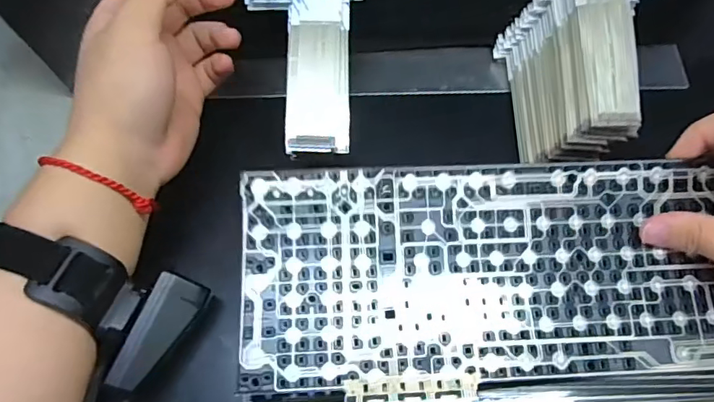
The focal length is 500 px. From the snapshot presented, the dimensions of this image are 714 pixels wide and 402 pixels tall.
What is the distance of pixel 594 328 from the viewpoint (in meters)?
0.263

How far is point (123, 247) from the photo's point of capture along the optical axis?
0.296m

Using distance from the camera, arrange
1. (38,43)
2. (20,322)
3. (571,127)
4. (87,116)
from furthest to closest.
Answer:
(38,43) > (571,127) > (87,116) > (20,322)

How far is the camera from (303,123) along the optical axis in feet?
1.073

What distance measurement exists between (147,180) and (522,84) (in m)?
0.259

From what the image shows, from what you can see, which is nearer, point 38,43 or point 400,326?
point 400,326

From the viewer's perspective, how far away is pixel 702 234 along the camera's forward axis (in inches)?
10.05

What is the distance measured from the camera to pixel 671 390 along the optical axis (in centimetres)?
25.6

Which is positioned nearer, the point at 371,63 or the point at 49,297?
the point at 49,297

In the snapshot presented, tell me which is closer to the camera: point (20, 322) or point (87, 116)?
point (20, 322)

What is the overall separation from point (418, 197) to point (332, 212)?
4.9 cm

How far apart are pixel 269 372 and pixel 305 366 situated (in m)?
0.018

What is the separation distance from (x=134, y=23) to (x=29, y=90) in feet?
0.674

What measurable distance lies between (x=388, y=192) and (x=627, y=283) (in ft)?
0.475

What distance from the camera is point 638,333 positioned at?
261mm

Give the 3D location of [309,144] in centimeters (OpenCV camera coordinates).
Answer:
(-2.9, -3.5, 32.7)

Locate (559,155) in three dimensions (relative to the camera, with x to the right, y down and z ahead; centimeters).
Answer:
(13.2, -2.9, 31.9)

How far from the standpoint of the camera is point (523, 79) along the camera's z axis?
363 mm

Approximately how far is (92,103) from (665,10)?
1.701 ft

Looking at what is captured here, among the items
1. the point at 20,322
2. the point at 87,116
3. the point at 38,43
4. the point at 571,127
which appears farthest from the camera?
the point at 38,43

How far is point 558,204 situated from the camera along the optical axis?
28.2 cm

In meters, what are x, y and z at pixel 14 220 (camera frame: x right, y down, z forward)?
(-0.171, 0.011, 0.269)

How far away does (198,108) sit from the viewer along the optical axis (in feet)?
1.166
